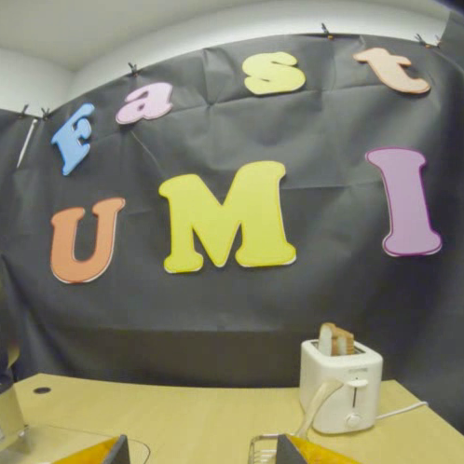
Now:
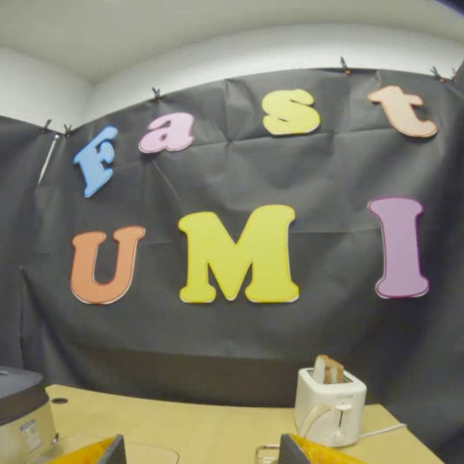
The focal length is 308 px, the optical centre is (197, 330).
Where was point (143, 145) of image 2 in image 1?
[120, 117]
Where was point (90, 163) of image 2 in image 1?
[68, 141]
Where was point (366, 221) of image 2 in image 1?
[365, 174]
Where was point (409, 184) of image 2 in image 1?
[407, 137]
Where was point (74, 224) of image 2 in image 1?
[52, 203]
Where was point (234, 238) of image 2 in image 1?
[220, 199]
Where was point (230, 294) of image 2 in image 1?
[219, 260]
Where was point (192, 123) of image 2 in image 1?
[170, 91]
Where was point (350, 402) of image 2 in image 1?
[365, 377]
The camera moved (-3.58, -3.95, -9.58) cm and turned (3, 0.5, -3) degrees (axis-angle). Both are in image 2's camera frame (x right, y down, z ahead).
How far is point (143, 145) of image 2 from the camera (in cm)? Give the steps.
Match in image 1: (120, 117)
Lens distortion: too large to triangulate
Depth ≈ 100.7 cm
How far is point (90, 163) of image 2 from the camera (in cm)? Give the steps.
Match in image 1: (68, 141)
Lens distortion: too large to triangulate
Depth ≈ 112.5 cm
